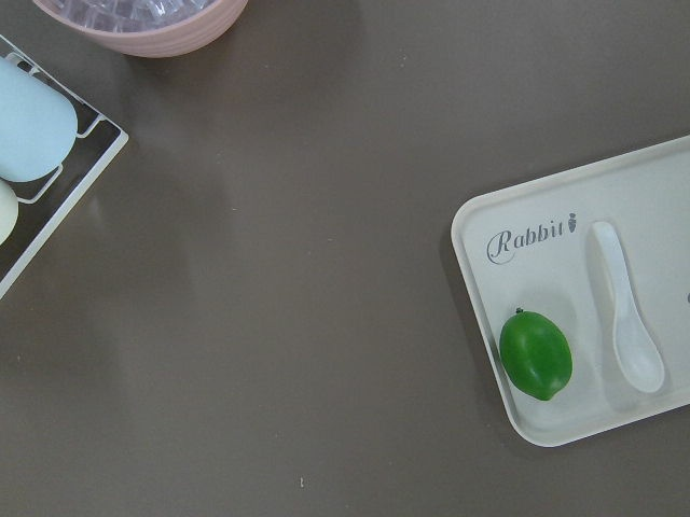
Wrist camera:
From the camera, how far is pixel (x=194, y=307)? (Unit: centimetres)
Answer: 43.7 centimetres
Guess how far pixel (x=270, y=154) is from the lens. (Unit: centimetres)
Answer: 45.3 centimetres
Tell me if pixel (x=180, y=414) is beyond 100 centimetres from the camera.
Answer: Nope
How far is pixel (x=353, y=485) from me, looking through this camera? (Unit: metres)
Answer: 0.421 metres
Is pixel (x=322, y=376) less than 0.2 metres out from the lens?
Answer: Nope
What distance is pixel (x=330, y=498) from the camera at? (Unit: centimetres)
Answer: 42.0 centimetres
